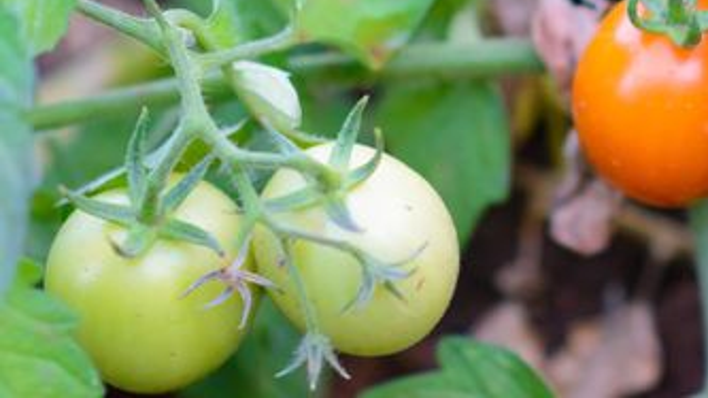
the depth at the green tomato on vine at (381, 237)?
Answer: About 0.370 m
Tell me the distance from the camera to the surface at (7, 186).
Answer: About 0.351 m
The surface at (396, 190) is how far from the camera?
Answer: About 0.375 m
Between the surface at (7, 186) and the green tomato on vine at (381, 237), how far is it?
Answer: About 0.057 m
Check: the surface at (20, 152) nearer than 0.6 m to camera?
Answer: Yes
